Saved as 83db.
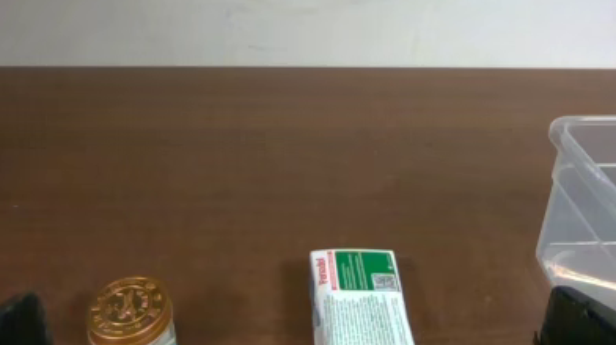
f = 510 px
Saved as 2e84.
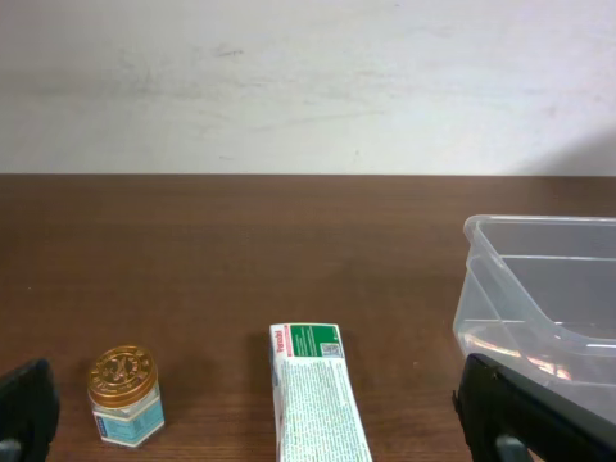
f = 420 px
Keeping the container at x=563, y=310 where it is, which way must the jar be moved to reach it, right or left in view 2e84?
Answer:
Right
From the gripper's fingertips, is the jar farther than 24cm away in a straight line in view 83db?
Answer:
No
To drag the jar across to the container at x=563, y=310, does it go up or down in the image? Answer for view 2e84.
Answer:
Up
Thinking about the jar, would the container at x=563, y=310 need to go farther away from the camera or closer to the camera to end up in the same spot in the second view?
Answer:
Closer
